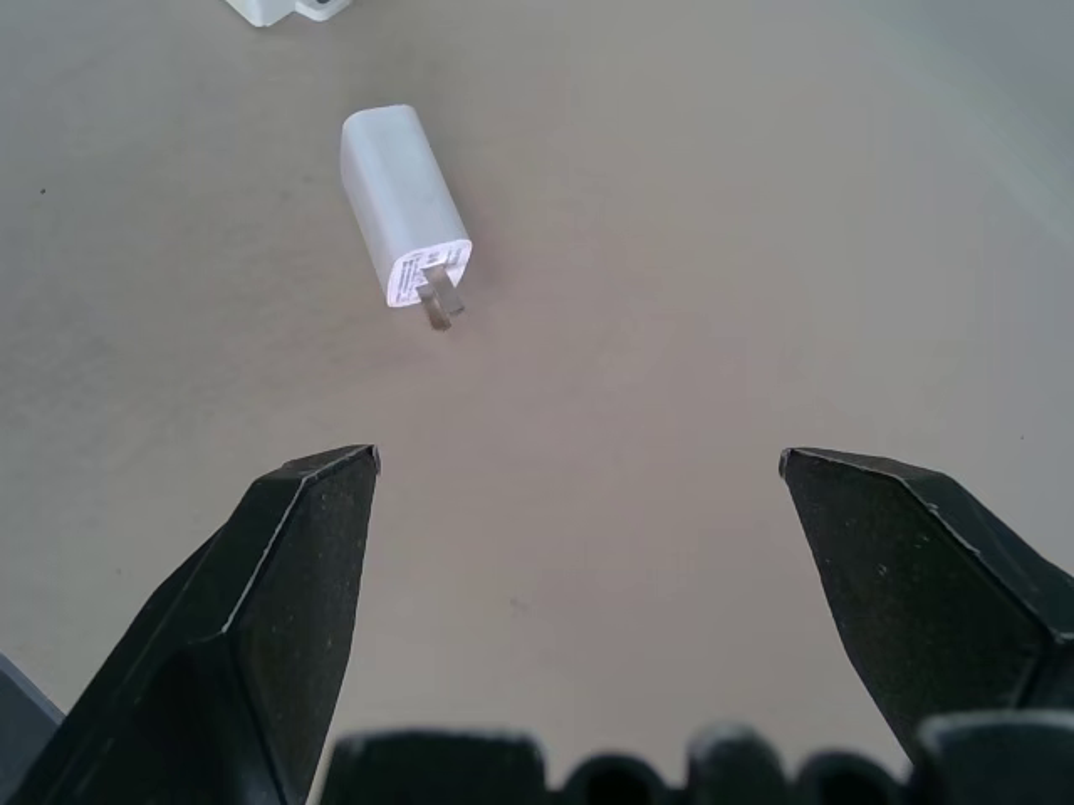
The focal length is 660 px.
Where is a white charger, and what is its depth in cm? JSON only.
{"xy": [415, 235], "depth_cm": 18.8}
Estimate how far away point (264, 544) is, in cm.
6.7
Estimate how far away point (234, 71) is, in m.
0.209
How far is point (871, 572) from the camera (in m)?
0.080
